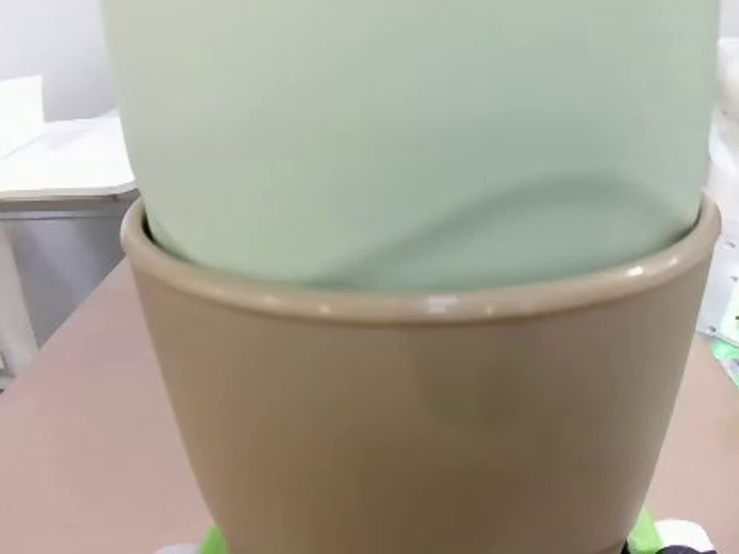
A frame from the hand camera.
Operator: Tell me the distance between the spot at (715, 373) and the spot at (672, 510). Answer in inches. No need to be exact.
Robot: About 7 inches.
Operator: Which is nearest the camera out of the spot at (715, 373) and the spot at (320, 411)?
Robot: The spot at (320, 411).
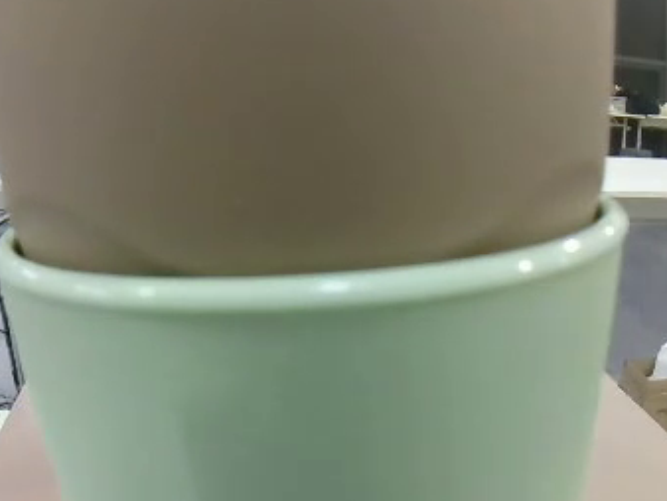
Operator: Tell me the distance between the spot at (510, 472) and the spot at (222, 498). Answer in inches. No need to be exact.
Robot: About 1 inch.
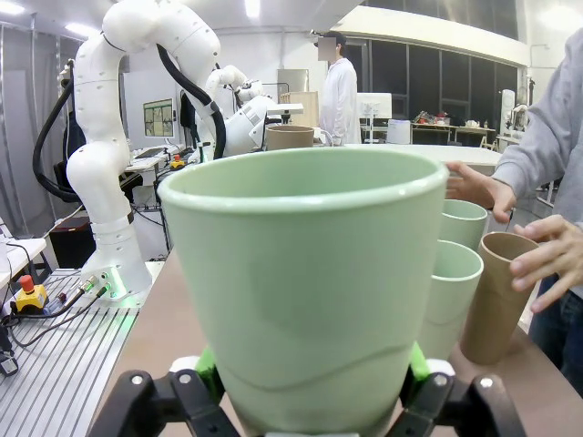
Operator: Tell me the distance between the spot at (538, 45) and the spot at (186, 380). Answer in inches. No need to be exact.
Robot: About 325 inches.
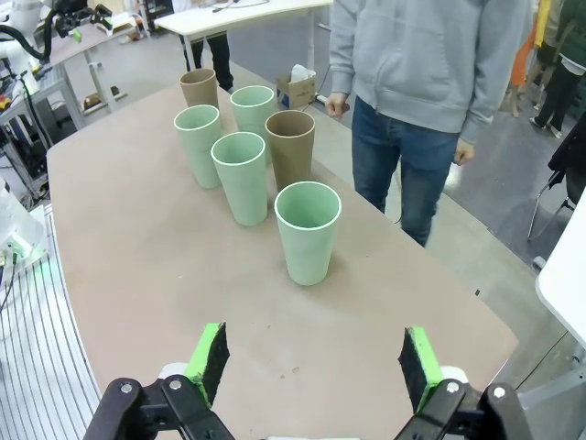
Operator: Tell me the distance between the spot at (496, 241) and the spot at (294, 377). Answer in inches. No need to be exact.
Robot: About 69 inches.
